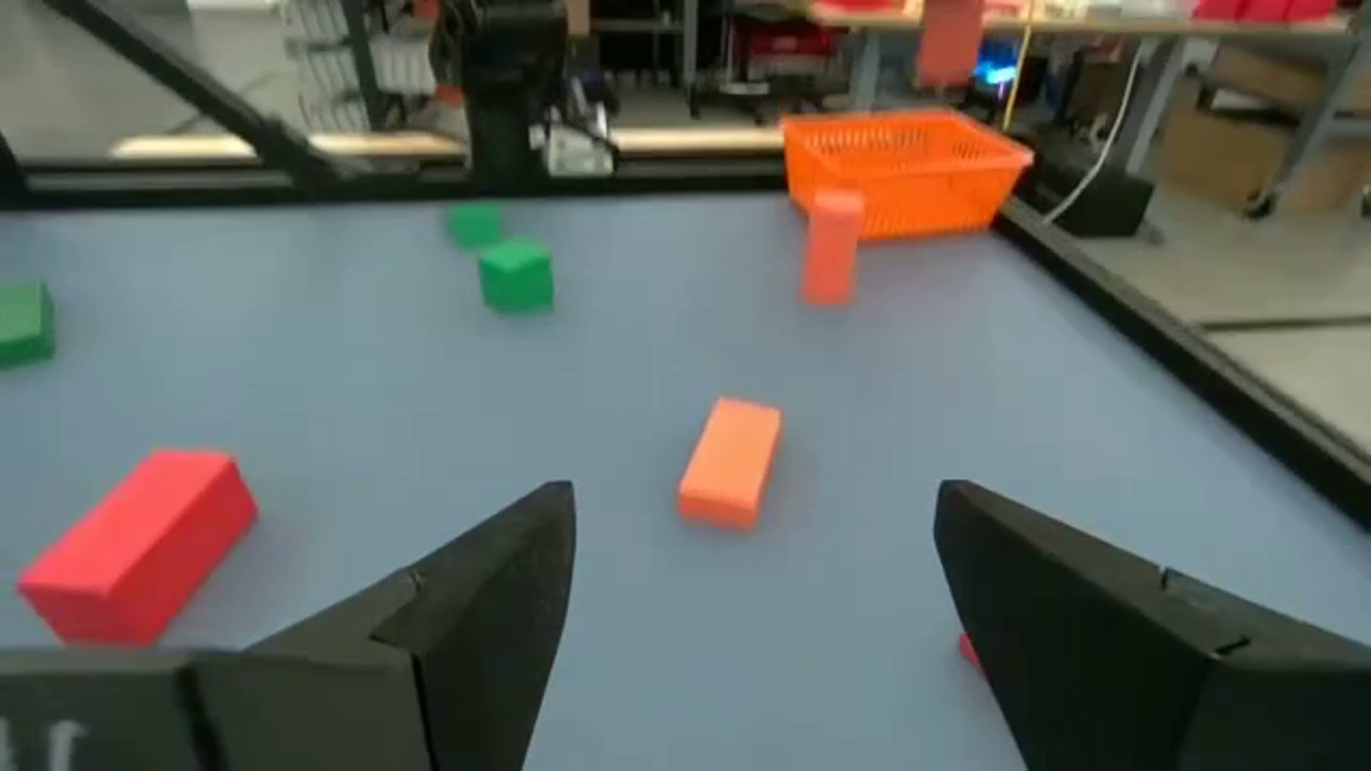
If the salmon block at (731, 461) tows the red block at (112, 581) behind it, which way is the pair heading in the image, right or left?
[A] right
[B] left
Answer:
[A]
Which of the red block at (112, 581) or the salmon block at (731, 461) would come nearer the other if slid rightward in the camera's view?
[A] the red block
[B] the salmon block
Answer:
[A]
If fog creeps into the image from the top edge, which of the salmon block at (731, 461) or the red block at (112, 581) is swallowed first?
[A] the red block
[B] the salmon block
Answer:
[B]
If the robot collected items in top-down order as shown in the photo, which of the salmon block at (731, 461) or the red block at (112, 581) would be collected later?
[A] the red block
[B] the salmon block
Answer:
[A]
